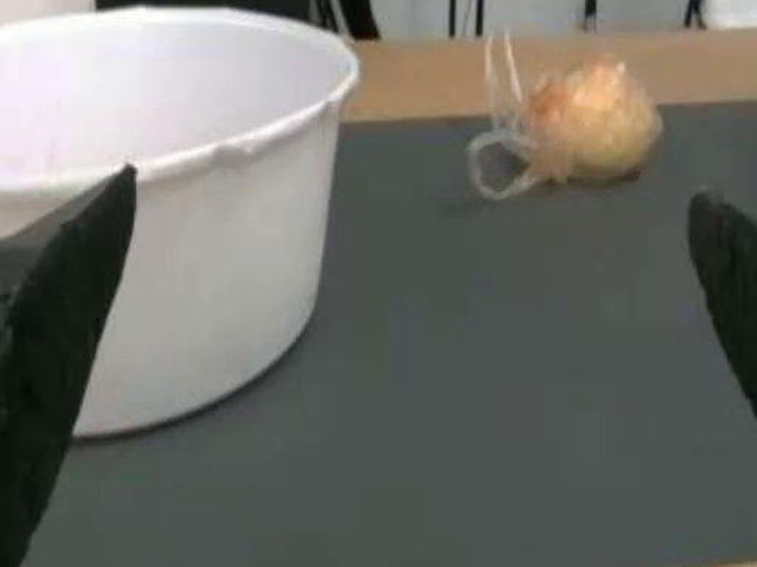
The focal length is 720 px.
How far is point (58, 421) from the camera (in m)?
0.100
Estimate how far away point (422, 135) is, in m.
0.561
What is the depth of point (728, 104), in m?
0.625
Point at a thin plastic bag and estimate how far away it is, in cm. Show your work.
Location: (588, 125)
Endpoints: (490, 114), (657, 140)
Span in pixels = √((657 − 490)² + (140 − 114)²) = 169 px
Real span ≈ 11.8 cm
Depth = focal length × real span / span in pixels = 720 × 11.8 / 169 = 50.3 cm
